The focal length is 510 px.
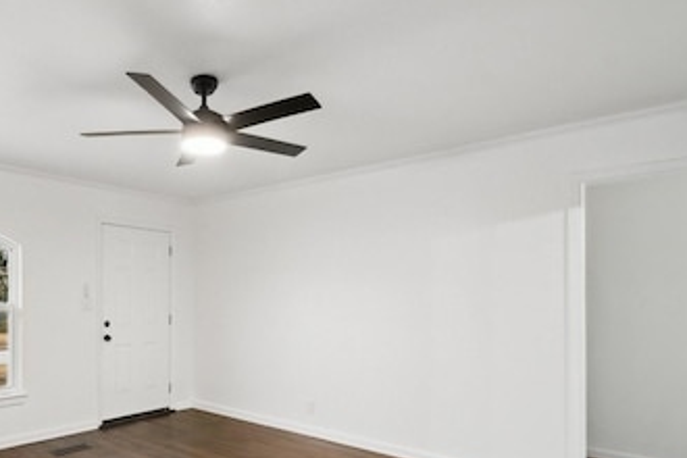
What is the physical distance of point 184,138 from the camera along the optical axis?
271 centimetres

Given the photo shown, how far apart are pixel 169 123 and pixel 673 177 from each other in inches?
156

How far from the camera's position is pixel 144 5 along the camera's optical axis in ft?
6.76

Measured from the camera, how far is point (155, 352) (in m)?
5.51

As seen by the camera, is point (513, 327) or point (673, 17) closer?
point (673, 17)

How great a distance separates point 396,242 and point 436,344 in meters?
0.93

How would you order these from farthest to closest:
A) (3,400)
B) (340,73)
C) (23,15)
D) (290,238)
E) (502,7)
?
(290,238) → (3,400) → (340,73) → (502,7) → (23,15)

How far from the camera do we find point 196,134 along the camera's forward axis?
2641 mm

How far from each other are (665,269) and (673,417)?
1174mm

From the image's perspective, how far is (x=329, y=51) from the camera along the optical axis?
266 centimetres

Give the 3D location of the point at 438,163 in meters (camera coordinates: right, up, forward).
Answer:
(0.69, 0.51, 4.66)

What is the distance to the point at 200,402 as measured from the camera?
19.2 feet

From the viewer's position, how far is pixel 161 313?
5.63 meters

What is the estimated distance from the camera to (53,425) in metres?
4.25

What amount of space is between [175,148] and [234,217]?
1922 millimetres

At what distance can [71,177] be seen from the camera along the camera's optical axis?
15.1 ft

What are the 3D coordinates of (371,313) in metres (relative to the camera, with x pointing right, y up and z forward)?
(0.19, -0.79, 4.82)

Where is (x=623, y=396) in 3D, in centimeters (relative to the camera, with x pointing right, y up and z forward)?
(223, -145, 489)

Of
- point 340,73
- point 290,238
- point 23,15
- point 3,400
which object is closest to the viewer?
point 23,15

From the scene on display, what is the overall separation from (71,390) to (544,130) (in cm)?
461

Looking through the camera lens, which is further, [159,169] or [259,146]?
[159,169]

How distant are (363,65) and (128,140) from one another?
1.86 m
